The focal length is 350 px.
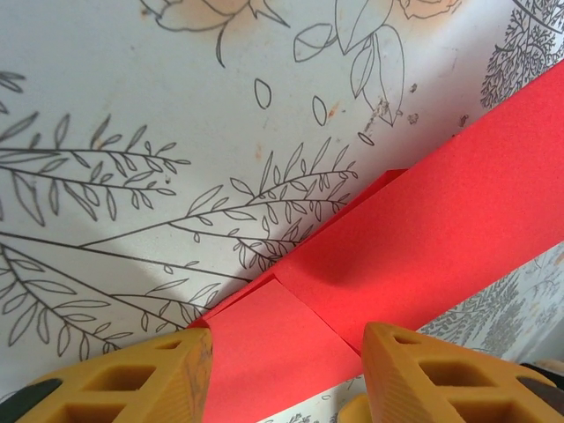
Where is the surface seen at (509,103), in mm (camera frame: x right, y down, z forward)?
(61, -28, 90)

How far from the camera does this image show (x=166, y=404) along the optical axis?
6.3 cm

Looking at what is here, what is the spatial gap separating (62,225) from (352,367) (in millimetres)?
116

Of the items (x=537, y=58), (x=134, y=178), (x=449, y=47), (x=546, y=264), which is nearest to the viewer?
(x=134, y=178)

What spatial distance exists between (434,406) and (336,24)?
7.2 centimetres

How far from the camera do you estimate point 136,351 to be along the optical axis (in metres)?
0.07

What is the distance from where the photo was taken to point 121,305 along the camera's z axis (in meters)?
0.07

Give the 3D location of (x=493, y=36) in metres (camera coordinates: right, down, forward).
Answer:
(0.062, -0.050, 0.099)

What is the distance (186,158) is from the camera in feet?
0.22

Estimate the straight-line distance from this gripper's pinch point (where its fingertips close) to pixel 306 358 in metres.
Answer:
0.03

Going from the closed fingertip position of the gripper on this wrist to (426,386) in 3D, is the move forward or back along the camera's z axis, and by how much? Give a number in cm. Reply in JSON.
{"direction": "back", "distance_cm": 3.4}

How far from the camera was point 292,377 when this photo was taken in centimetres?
12.0

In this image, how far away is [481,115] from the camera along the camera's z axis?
11.6 cm

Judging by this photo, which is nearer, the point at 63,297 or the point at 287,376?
the point at 63,297

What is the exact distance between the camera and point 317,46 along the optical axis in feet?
0.23

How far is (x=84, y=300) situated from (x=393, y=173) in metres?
0.09

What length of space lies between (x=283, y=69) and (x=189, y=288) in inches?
2.09

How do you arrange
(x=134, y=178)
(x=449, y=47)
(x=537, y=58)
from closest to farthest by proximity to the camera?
(x=134, y=178) → (x=449, y=47) → (x=537, y=58)

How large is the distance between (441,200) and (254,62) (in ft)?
0.23

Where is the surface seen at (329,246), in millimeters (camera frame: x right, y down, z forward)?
(14, 9, 95)

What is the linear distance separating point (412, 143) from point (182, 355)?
0.275 ft

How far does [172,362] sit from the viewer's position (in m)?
0.07

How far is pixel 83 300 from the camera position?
0.225 feet

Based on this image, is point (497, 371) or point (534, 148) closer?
point (497, 371)

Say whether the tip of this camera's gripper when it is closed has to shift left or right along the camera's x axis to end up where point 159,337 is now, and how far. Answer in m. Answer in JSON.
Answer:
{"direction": "left", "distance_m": 0.030}

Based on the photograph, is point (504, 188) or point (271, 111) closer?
point (271, 111)

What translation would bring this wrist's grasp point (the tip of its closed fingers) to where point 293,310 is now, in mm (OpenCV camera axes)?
(2, -6, 8)
